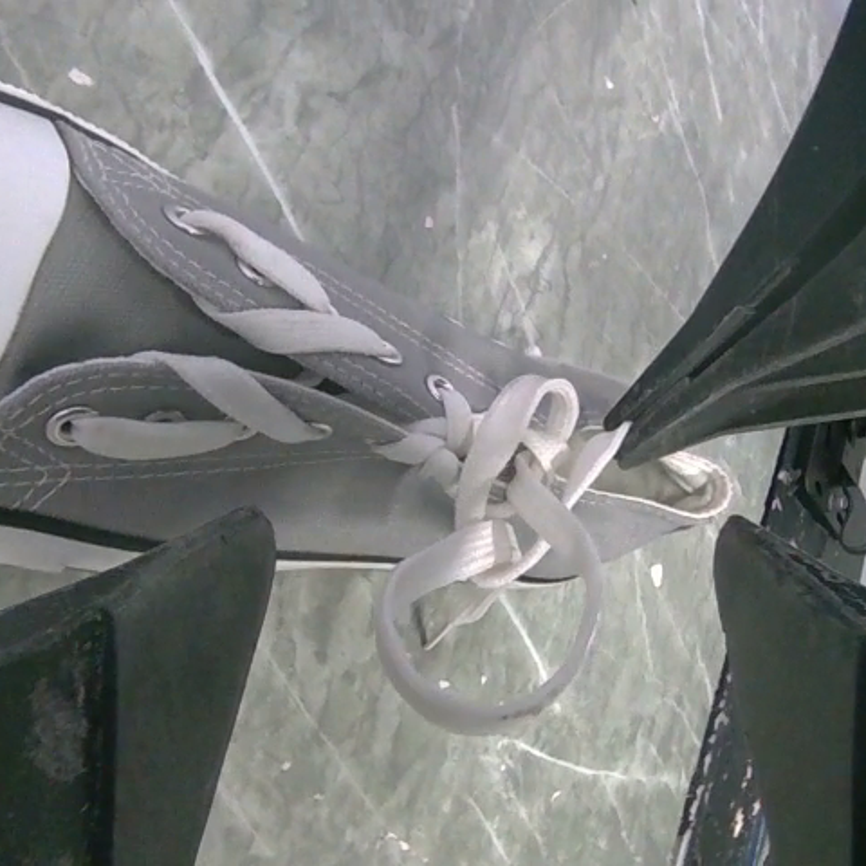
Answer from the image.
1. Looking down the gripper's axis, how far ahead of the tips is the grey canvas sneaker?
a) 1.6 cm
b) 2.8 cm
a) 1.6 cm
2. The grey canvas sneaker, left or right of the fingertips, and how much?
a) right 7.4 cm
b) left 7.4 cm
b) left 7.4 cm
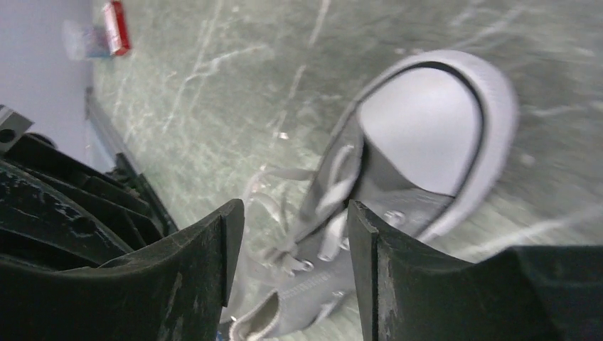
3. Looking down the gripper's axis, how far ahead of the tips is the grey sneaker in cm?
1.8 cm
4. The grey sneaker, left or right of the fingertips, and how much?
a) right 5.8 cm
b) left 5.8 cm
a) right 5.8 cm
